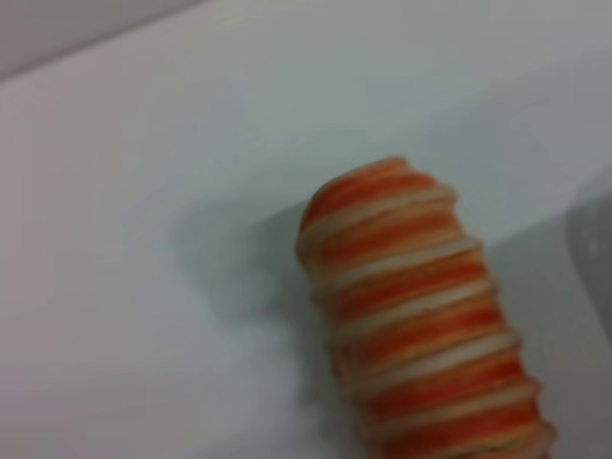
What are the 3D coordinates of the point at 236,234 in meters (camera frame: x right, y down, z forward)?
(-0.026, 0.001, 0.244)

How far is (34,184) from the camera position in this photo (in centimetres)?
25.6

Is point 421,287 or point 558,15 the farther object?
point 558,15

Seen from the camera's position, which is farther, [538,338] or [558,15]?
[558,15]

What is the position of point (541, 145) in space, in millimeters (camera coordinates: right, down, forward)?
(105, -37, 255)

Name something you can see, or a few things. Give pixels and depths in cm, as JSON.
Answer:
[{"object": "long bread", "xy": [421, 326], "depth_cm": 17.8}]

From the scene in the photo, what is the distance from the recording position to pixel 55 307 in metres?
0.236

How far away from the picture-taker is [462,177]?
25.0cm

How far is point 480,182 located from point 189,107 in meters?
0.133

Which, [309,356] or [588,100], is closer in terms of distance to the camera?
[309,356]

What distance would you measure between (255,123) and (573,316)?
0.154 metres

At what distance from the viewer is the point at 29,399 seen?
0.223m

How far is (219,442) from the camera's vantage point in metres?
0.215

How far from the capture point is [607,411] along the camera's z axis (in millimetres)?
214

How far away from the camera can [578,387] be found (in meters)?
0.217

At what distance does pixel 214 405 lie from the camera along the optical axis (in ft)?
0.720

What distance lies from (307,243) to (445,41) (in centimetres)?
13.7

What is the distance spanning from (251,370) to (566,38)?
0.209 metres
